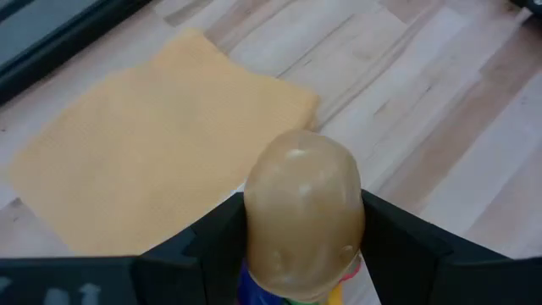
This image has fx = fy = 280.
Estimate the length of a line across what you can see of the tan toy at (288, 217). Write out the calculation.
Real size ~ 4.0 cm
Opposite edges: (246, 217), (364, 217)
Size in pixels = 364 - 246 = 118 px
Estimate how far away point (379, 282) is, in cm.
8.3
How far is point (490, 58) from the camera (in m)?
0.291
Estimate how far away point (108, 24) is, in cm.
30.2
